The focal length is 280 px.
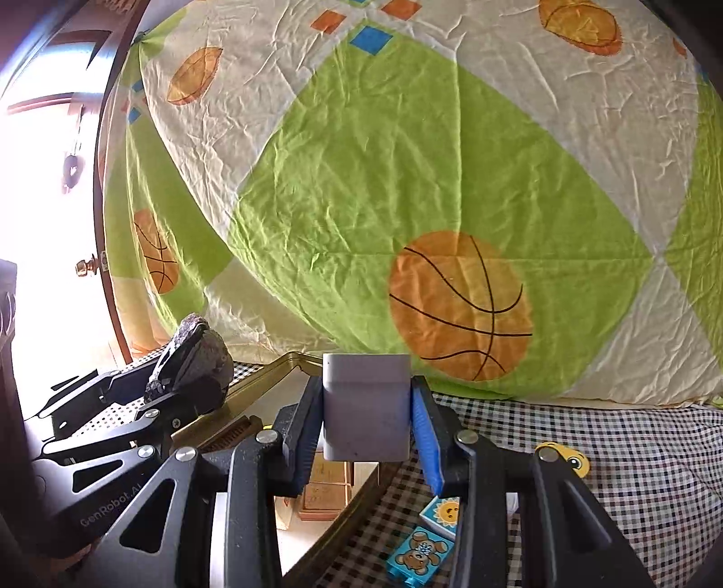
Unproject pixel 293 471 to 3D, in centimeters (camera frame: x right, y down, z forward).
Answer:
(-2.0, 4.5, 6.6)

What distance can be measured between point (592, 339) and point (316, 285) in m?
0.316

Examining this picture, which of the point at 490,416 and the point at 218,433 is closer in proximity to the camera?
the point at 218,433

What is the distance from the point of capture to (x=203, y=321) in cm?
15.1

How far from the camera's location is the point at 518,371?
26.2 centimetres

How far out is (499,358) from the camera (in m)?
0.264

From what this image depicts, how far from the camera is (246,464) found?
62 millimetres

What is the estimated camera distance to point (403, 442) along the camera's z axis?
0.340 feet

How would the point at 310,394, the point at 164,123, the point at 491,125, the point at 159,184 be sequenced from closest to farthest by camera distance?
the point at 310,394 < the point at 491,125 < the point at 164,123 < the point at 159,184

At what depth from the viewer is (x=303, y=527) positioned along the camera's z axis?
0.169 meters

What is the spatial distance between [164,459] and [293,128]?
1.023 ft

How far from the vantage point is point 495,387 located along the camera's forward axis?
0.285 m

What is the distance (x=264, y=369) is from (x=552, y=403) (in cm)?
36.9

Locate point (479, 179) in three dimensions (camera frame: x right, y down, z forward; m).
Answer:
(0.104, -0.120, 0.217)

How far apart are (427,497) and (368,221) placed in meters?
0.265

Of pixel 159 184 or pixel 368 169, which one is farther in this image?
pixel 159 184

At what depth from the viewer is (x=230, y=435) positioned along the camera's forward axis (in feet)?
0.845
